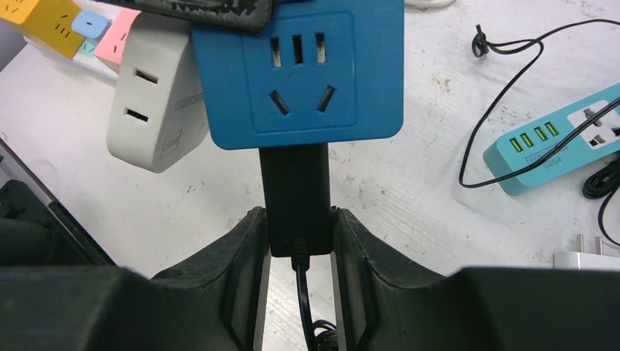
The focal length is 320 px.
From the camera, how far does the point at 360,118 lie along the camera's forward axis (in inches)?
3.86

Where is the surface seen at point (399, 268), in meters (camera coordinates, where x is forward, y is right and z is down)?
(0.077, 0.022, 0.023)

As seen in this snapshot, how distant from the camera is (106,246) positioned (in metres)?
0.341

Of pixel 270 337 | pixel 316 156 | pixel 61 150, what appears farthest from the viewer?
pixel 61 150

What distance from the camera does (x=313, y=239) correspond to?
128 mm

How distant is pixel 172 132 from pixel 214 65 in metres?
0.035

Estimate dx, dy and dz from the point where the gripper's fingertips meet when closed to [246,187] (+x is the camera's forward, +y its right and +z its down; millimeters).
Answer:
(179, -61, -5)

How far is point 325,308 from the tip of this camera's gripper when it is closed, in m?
0.167

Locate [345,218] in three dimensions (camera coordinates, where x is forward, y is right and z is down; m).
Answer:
(0.123, 0.015, 0.017)

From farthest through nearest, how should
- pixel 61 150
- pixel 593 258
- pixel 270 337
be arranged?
pixel 61 150 → pixel 270 337 → pixel 593 258

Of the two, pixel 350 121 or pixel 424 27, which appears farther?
pixel 424 27

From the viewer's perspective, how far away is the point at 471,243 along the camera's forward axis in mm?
274

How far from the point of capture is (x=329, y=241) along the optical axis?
0.423ft

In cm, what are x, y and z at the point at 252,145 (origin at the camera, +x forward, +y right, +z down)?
(10.3, -1.8, -0.9)

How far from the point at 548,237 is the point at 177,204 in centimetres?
35.1

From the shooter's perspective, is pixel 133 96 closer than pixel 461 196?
Yes

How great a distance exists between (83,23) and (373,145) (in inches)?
13.20

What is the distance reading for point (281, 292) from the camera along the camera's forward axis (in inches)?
11.52

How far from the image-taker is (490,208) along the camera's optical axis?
0.278 meters

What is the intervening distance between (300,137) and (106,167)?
355 mm

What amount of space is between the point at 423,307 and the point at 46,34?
475mm

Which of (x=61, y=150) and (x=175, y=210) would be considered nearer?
(x=175, y=210)

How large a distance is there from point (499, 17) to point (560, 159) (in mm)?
170

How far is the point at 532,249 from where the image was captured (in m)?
0.264

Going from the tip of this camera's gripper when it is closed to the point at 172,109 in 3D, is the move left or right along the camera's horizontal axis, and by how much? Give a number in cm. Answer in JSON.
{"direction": "left", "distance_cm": 4.2}

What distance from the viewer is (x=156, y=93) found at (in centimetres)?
9.9

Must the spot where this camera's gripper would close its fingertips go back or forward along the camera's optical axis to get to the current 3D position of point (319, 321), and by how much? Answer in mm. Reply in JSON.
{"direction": "forward", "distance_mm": 129}
